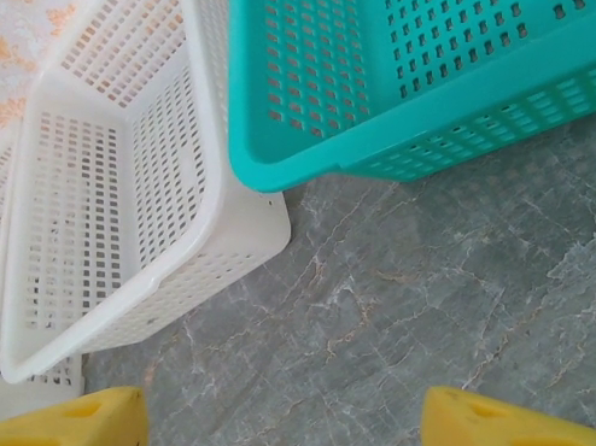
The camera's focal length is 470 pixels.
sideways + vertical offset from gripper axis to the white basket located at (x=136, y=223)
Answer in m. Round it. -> Left: 0.15 meters, then down: 0.13 meters.
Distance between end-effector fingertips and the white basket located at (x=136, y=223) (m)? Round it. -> 0.41 meters.
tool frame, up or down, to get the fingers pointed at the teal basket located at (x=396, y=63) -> Up.
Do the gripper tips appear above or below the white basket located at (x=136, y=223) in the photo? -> Below.
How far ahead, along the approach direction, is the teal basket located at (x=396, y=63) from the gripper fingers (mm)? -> 252 millimeters.
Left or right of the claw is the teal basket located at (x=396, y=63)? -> Right.
